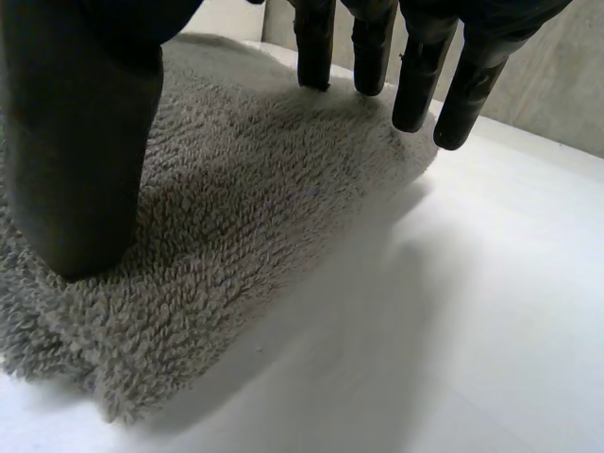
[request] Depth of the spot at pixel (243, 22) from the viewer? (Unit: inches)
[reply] About 31.3 inches.
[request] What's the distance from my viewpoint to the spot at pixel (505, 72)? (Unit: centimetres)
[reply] Close to 55.4 centimetres.
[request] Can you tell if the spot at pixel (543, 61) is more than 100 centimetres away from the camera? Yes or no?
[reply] No.
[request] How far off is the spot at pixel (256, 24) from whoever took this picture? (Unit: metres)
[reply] It's 0.819 metres away.
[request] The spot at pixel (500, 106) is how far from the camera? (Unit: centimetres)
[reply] 57.0 centimetres or so.
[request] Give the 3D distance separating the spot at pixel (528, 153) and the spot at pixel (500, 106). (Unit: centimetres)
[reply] They're about 14.2 centimetres apart.
